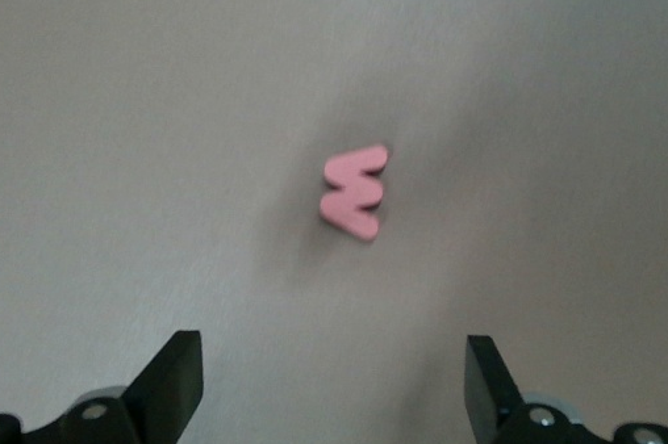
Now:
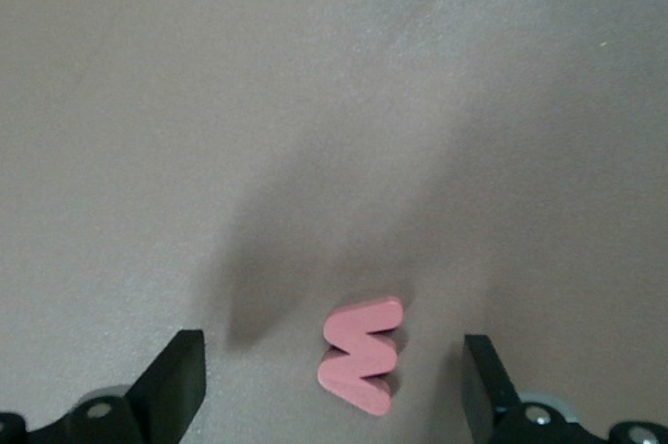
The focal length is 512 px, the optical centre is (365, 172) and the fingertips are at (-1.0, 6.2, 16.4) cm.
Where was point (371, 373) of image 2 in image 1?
[362, 206]
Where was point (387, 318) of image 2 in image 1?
[375, 162]
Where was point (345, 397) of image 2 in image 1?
[341, 226]
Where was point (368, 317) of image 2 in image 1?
[360, 161]
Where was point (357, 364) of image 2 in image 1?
[350, 199]
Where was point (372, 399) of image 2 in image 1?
[364, 228]
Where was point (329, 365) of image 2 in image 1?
[328, 200]
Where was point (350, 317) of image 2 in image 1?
[345, 161]
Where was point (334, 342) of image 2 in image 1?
[332, 181]
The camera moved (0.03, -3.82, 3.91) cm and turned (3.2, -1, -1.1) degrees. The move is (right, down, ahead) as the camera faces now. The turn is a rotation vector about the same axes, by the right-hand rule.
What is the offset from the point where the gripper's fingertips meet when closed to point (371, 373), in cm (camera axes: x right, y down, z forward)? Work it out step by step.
Same point in image 1: (362, 206)
Lens distortion: small
Corrected for the turn = (362, 206) rotated by (-3.2, 1, 1.1) degrees = (370, 235)
Disparity in y = 235 − 373 = -138 px
Pixels from centre = 235 − 172 = 63 px
Depth = (focal length × move down − pixels from centre × move ahead) / disparity = (512 × (-3.82) − 63 × 3.91) / (-138) = (-1955.84 − 246.33) / (-138) = -2202.17 / (-138) = 16.0 cm
Right of the camera = (x − centre x) × depth / focal length = (371 − 365) × 16.0 / 512 = 0.2 cm
Down from the camera = (y − centre y) × depth / focal length = (373 − 172) × 16.0 / 512 = 6.3 cm
From the fingertips = (right, down, depth) − fingertips = (0.2, 6.3, 16.0) − (-1.0, 6.2, 16.4) = (1.2, 0.1, -0.4) cm
Between the fingers? yes
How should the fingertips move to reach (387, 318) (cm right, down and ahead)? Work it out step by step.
Same point in image 1: (375, 162)
Lens distortion: small
Corrected for the turn = (375, 162) rotated by (-3.2, 1, 1.1) degrees = (384, 191)
Disparity in y = 191 − 318 = -127 px
Pixels from centre = 191 − 172 = 19 px
Depth = (focal length × move down − pixels from centre × move ahead) / disparity = (512 × (-3.82) − 19 × 3.91) / (-127) = (-1955.84 − 74.29) / (-127) = -2030.13 / (-127) = 16.0 cm
Right of the camera = (x − centre x) × depth / focal length = (387 − 365) × 16.0 / 512 = 0.7 cm
Down from the camera = (y − centre y) × depth / focal length = (318 − 172) × 16.0 / 512 = 4.6 cm
From the fingertips = (right, down, depth) − fingertips = (0.7, 4.6, 16.0) − (-1.0, 6.2, 16.4) = (1.7, -1.6, -0.4) cm
Between the fingers? maybe
